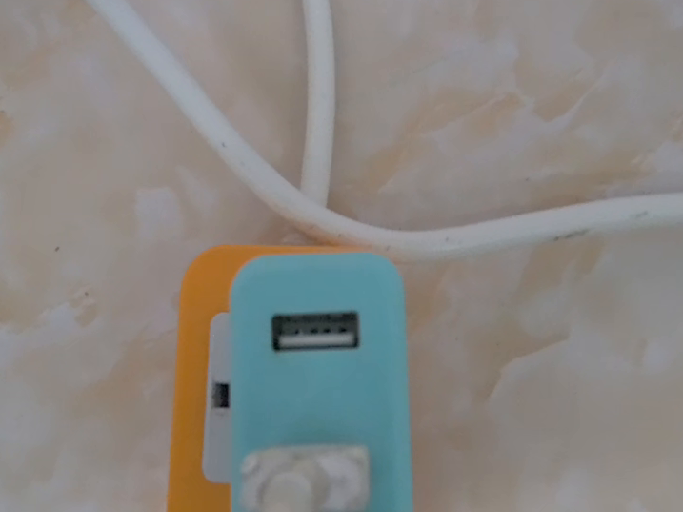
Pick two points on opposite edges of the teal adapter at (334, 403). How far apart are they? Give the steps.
Actual size ≈ 2.8 cm
Endpoints: (229, 407), (408, 401)
Apparent size = √((408 − 229)² + (407 − 401)²) = 179 px
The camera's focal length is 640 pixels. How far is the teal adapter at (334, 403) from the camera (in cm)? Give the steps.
Depth = focal length × actual size ÷ apparent size = 640 × 2.8 ÷ 179 = 10.0 cm
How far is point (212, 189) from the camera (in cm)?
17.3
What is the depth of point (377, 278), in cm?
10.4
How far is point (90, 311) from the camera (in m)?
0.172
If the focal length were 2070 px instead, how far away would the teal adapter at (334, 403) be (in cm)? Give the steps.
Depth = focal length × actual size ÷ apparent size = 2070 × 2.8 ÷ 179 = 32.4 cm
